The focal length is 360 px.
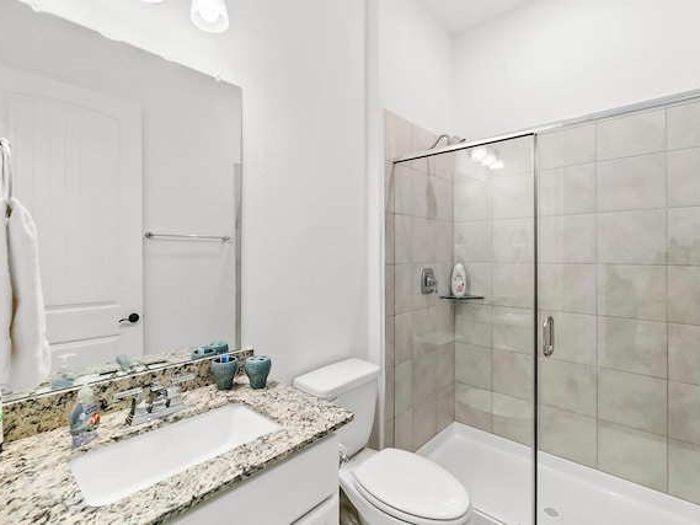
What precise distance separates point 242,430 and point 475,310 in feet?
4.71

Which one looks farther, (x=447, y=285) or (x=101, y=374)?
(x=447, y=285)

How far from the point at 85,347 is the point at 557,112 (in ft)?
8.09

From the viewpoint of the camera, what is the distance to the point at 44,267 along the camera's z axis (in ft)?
3.10

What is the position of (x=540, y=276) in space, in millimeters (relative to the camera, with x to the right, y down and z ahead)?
(929, 66, 1724)

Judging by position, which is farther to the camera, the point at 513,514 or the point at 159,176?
the point at 513,514

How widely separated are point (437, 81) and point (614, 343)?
1.82 meters

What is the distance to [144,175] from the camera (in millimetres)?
1108

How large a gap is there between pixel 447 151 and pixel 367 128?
0.44m

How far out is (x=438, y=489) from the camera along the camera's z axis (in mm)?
1271

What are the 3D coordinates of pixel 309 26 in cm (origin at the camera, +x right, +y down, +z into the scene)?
(-18, -103, 157)

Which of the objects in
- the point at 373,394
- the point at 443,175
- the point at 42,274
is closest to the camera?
the point at 42,274

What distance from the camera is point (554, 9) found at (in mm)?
2051

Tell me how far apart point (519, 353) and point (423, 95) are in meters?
1.59

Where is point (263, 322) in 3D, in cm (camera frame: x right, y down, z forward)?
(-33, 24, 141)

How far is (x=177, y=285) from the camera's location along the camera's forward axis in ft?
3.92

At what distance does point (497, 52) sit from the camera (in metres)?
2.27

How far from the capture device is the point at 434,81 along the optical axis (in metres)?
2.27

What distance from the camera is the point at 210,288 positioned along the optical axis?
49.7 inches

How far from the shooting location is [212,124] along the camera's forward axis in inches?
49.2

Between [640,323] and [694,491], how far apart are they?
2.51 feet

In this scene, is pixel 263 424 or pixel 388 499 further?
pixel 388 499

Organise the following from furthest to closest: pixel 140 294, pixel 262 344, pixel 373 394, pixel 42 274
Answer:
pixel 373 394, pixel 262 344, pixel 140 294, pixel 42 274
